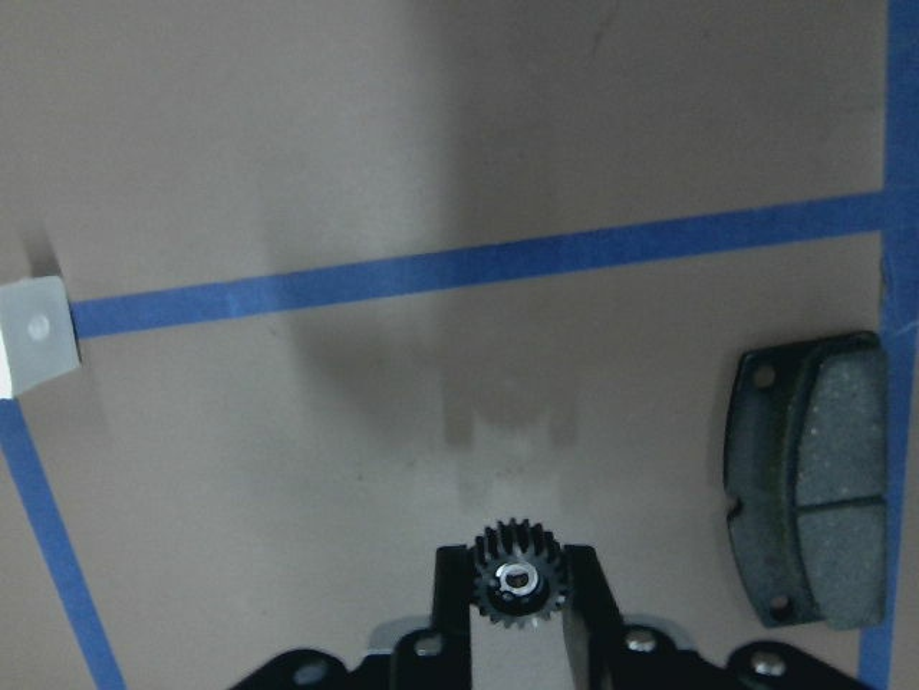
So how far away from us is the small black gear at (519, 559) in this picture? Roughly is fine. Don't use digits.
Six inches
